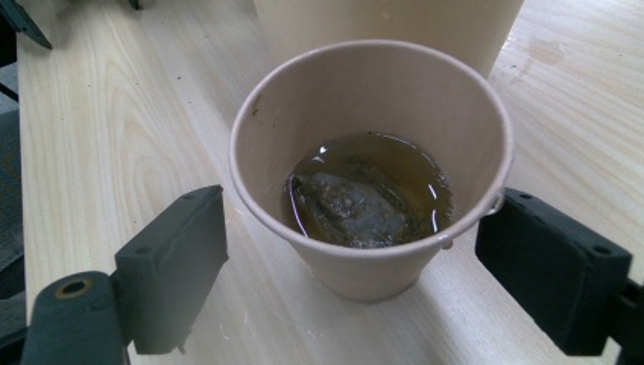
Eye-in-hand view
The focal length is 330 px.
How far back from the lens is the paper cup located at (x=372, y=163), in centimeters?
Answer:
It's about 11.3 centimeters away.
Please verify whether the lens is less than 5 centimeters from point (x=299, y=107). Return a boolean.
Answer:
False
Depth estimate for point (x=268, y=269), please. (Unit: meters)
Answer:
Around 0.155 meters.
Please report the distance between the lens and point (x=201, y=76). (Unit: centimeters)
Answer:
Looks like 24.3 centimeters.
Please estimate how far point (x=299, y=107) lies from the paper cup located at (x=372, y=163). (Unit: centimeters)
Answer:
Estimated: 3.2 centimeters.
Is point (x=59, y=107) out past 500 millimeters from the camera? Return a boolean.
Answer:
False
